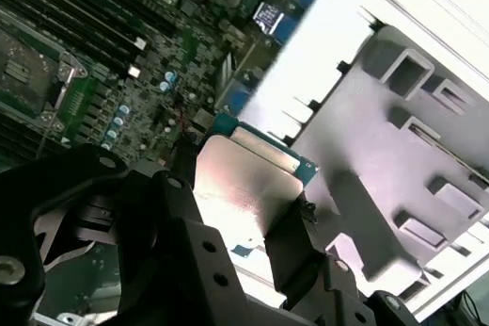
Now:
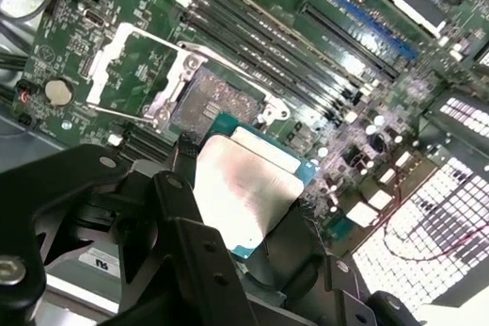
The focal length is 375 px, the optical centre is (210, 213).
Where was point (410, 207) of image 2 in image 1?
hidden
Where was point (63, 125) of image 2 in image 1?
out of view
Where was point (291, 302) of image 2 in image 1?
on the gripper
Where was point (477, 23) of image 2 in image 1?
out of view
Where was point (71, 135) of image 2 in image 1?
out of view
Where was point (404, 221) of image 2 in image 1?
hidden
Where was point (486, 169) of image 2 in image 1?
hidden
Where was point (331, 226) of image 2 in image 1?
hidden
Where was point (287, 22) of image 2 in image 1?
out of view
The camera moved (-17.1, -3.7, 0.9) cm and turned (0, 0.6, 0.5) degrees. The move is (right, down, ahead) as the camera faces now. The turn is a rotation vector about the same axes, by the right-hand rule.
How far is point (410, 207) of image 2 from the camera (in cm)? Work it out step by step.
Match in image 1: hidden, so can't triangulate
Depth by eye ~ 36.5 cm
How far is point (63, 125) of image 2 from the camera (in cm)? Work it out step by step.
Match in image 1: out of view, so can't triangulate
Depth by eye ~ 30.6 cm
